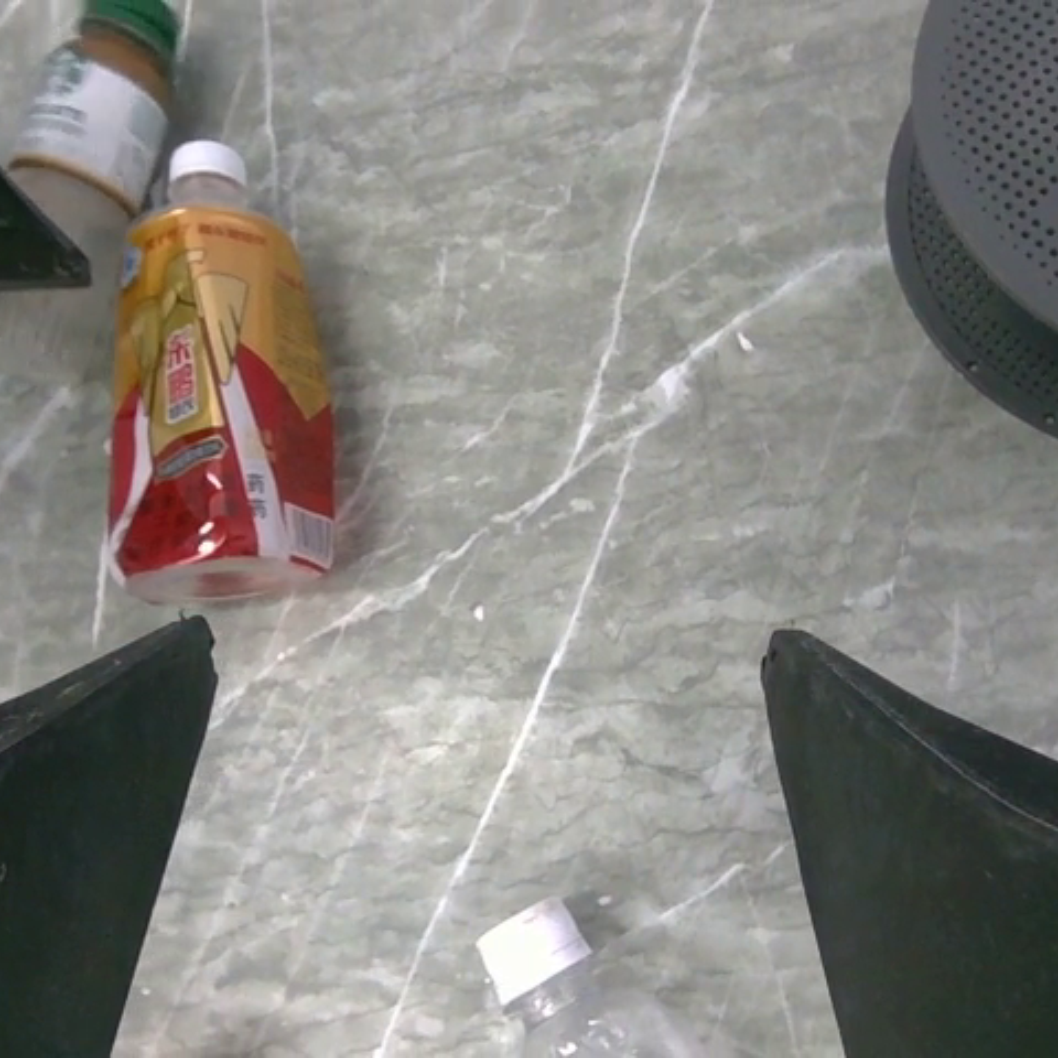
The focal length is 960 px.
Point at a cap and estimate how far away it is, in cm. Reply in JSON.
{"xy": [532, 946], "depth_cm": 28.2}
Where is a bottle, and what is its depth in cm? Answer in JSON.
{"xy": [583, 1019], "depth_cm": 30.7}
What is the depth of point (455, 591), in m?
0.356
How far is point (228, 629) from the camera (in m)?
0.374
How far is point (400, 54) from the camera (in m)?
0.420
